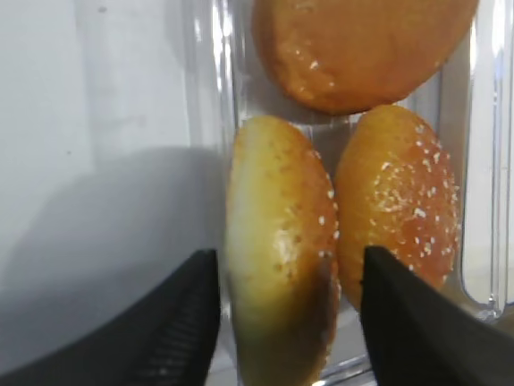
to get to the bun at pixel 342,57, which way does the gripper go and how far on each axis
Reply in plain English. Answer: To get to the bun at pixel 342,57: 0.8 inches right, 2.3 inches up and 2.8 inches forward.
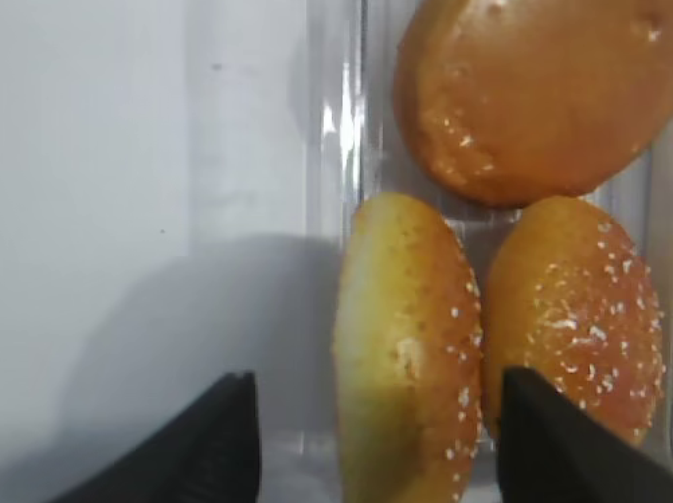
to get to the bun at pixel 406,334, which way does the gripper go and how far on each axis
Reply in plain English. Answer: To get to the bun at pixel 406,334: 0.2 inches right, 0.5 inches up and 0.7 inches forward.
